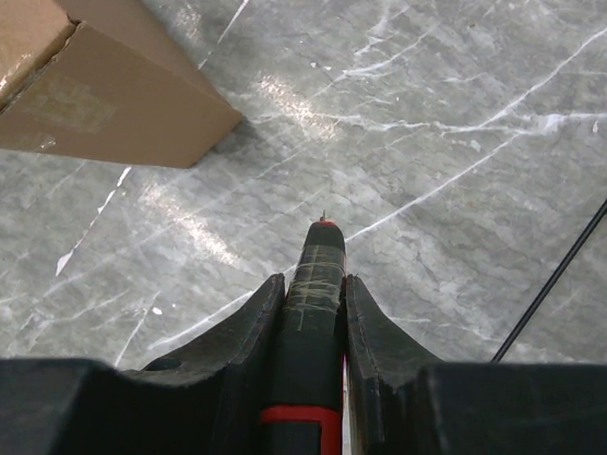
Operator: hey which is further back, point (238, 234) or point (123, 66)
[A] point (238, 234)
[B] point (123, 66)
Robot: [A] point (238, 234)
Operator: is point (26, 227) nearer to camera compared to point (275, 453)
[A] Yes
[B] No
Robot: [B] No
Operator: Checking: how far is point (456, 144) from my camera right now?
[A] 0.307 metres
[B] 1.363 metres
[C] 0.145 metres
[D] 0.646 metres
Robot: [A] 0.307 metres
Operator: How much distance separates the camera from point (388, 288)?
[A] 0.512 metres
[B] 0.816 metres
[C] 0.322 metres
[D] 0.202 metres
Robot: [C] 0.322 metres
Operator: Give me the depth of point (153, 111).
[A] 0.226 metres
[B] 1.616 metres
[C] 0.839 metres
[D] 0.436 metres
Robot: [A] 0.226 metres
